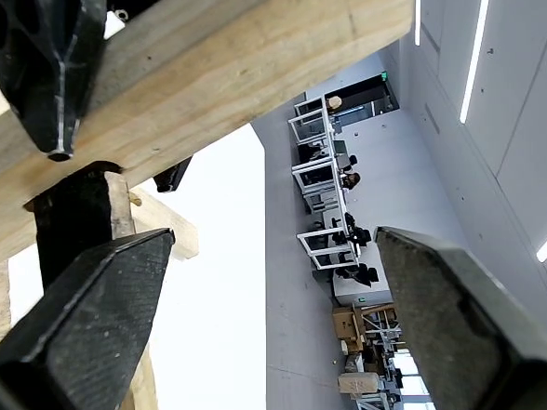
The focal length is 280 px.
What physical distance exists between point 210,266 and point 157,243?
1.082ft

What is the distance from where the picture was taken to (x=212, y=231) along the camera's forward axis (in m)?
0.43

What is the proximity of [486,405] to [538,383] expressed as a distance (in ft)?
0.04

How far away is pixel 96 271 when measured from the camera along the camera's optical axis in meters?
0.06

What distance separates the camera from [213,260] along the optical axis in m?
0.41

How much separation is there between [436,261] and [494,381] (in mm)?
29

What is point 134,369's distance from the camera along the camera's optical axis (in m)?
0.07

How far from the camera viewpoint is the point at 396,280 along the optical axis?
0.09 metres

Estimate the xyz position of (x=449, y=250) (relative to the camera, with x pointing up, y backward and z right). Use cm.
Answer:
(-1.1, -6.7, 4.2)

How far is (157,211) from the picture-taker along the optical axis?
258 mm

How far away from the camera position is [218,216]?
1.516 feet

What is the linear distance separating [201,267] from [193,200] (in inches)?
3.89

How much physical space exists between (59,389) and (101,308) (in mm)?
16

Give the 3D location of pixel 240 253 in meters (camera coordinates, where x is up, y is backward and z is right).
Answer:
(-0.087, -0.501, -0.059)

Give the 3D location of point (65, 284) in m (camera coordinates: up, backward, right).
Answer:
(-0.017, -0.058, -0.043)

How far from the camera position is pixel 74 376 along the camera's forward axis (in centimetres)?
5.3

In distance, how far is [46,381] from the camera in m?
0.05
